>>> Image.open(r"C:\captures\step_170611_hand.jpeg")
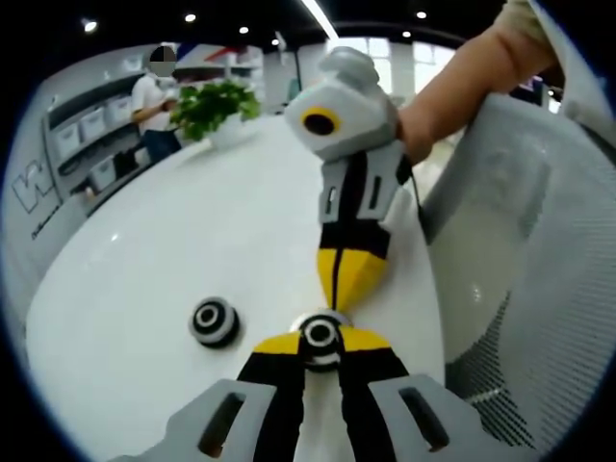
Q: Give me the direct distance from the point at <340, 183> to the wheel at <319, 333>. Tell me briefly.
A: Roughly 4.6 in in a straight line.
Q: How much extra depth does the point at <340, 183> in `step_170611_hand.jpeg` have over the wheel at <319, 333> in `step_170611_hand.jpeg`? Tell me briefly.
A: It's 1.8 in farther away.
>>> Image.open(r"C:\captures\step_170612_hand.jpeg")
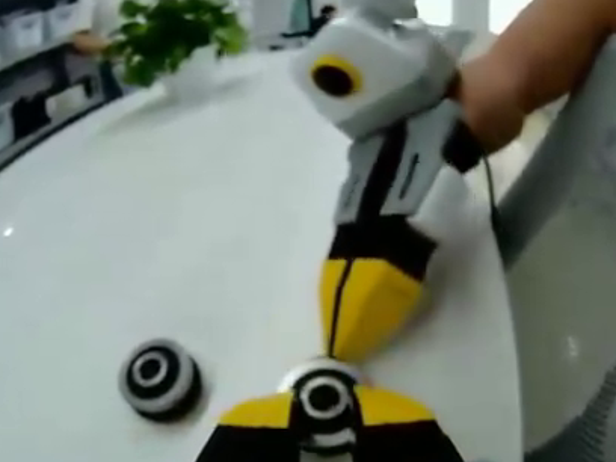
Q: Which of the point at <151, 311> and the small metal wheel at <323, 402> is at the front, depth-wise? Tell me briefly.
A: The small metal wheel at <323, 402> is nearer.
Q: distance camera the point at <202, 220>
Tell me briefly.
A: Around 10.5 in.
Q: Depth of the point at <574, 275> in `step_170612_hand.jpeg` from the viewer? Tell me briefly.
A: Approximately 45.6 in.
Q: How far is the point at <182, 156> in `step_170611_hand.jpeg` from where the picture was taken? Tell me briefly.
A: Looks like 30.9 in.
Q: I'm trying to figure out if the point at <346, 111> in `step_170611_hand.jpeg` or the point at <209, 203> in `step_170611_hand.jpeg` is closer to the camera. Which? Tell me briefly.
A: It looks like the point at <346, 111> in `step_170611_hand.jpeg` is nearer.
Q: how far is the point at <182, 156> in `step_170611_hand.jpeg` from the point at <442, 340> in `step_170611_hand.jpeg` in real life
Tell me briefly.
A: roughly 43.3 in
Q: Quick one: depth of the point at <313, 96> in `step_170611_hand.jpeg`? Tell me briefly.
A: I'd say 4.4 in.
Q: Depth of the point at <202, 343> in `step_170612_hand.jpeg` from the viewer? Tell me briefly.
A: 6.6 in.
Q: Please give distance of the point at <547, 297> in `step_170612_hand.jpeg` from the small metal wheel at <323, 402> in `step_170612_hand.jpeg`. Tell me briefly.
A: About 56.8 in apart.
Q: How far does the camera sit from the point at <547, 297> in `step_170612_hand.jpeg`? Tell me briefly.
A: Around 43.3 in.
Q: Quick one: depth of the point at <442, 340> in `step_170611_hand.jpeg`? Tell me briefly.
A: The point at <442, 340> in `step_170611_hand.jpeg` sits about 4.7 in away.
